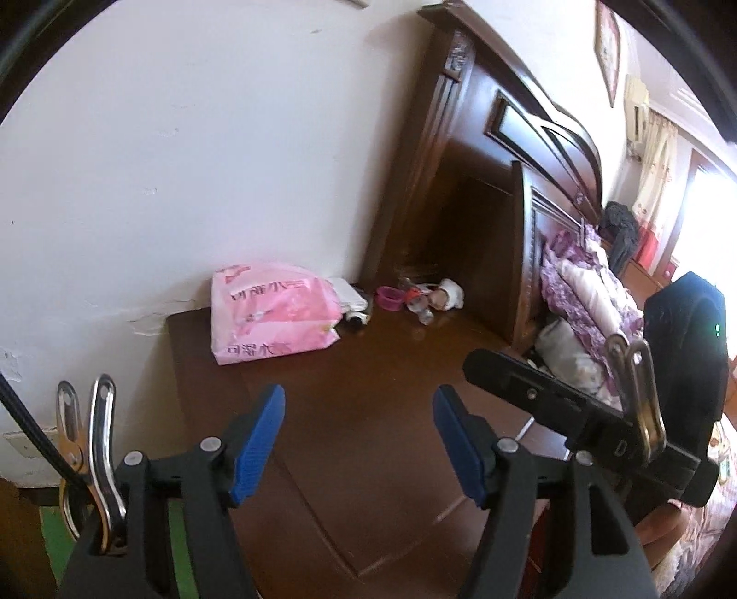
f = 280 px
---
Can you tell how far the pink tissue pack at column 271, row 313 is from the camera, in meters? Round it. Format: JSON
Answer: {"value_m": 0.27}
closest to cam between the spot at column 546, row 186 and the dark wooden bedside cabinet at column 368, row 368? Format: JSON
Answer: {"value": "dark wooden bedside cabinet at column 368, row 368"}
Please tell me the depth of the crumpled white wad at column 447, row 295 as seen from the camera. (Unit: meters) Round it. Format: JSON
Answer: {"value_m": 0.43}
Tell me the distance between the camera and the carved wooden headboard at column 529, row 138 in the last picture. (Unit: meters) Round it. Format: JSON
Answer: {"value_m": 0.42}
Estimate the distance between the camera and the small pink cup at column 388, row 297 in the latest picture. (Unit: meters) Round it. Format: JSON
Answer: {"value_m": 0.43}
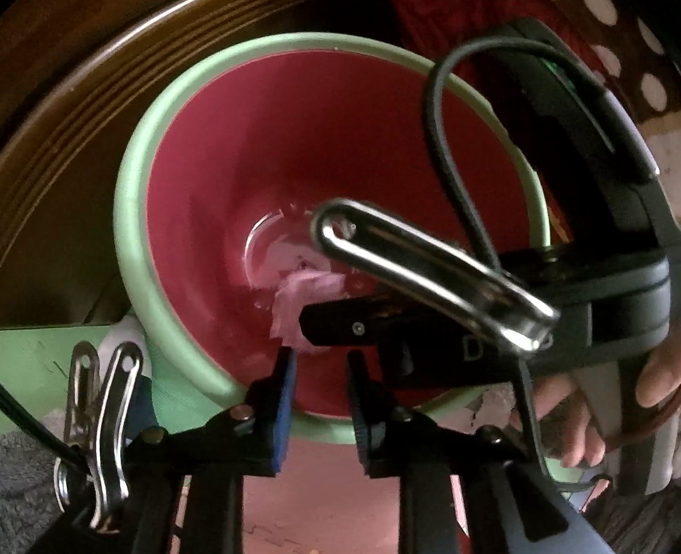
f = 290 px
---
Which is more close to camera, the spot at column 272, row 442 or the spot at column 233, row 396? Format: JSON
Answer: {"value": "spot at column 272, row 442"}
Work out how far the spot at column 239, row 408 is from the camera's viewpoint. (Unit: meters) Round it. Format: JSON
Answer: {"value_m": 0.07}
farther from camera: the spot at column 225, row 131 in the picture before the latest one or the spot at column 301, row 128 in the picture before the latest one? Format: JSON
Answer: {"value": "spot at column 301, row 128 in the picture before the latest one"}
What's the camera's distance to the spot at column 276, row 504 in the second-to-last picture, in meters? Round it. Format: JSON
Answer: {"value_m": 0.17}
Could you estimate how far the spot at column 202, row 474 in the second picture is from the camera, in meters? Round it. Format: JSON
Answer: {"value_m": 0.05}
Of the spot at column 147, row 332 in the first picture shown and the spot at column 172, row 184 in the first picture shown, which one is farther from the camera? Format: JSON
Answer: {"value": "spot at column 147, row 332 in the first picture shown"}
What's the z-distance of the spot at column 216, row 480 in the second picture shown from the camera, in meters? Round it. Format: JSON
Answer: {"value_m": 0.05}
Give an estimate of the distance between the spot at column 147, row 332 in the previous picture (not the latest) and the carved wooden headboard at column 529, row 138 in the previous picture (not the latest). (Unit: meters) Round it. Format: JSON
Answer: {"value_m": 0.75}
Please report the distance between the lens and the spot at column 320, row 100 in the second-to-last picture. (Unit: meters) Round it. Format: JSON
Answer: {"value_m": 0.24}
